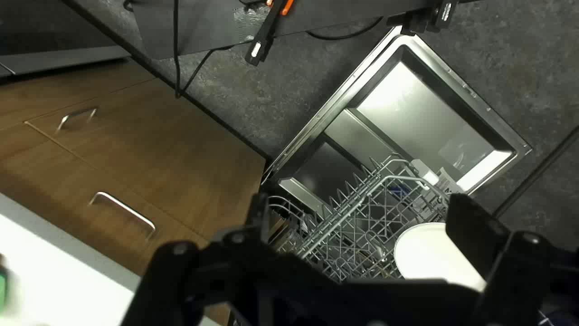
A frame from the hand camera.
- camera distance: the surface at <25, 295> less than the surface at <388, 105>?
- yes
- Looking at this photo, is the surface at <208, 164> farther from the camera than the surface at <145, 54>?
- no
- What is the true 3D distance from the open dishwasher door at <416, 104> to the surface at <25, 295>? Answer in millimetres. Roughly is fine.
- approx. 1008 millimetres
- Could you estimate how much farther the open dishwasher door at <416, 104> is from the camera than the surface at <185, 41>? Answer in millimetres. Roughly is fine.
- approx. 565 millimetres
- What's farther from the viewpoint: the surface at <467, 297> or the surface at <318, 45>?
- the surface at <318, 45>
